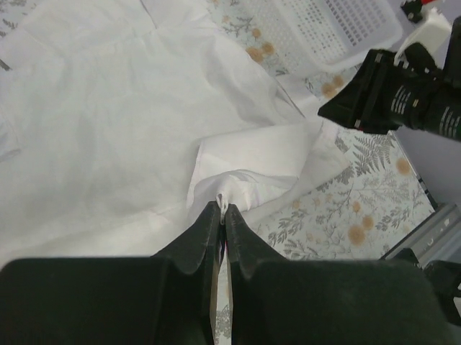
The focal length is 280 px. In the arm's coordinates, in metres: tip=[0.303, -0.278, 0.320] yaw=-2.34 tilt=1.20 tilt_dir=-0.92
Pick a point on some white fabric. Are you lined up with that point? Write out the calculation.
White fabric: pixel (111, 118)
Where the gripper would land if lowered straight down: (222, 209)
Gap right in the image ≈ -0.076 m
Gap up in the image ≈ 0.184 m
Image right, in the arm's axes = (cos(yaw), sin(yaw)) = (cos(-2.34), sin(-2.34)) = (-0.696, -0.718)
Image up, in the arm's axes = (-sin(yaw), cos(yaw)) = (0.718, -0.696)
Move = gap right × image right + gap up × image up = -0.076 × (-0.696, -0.718) + 0.184 × (0.718, -0.696) = (0.185, -0.073) m
Goal = tip + move = (0.303, -0.278) + (0.185, -0.073) = (0.488, -0.351) m
Length of the move = √(0.185² + (-0.073)²) = 0.199 m
Lined up (within 0.02 m)? 0.199 ≥ 0.02, so no
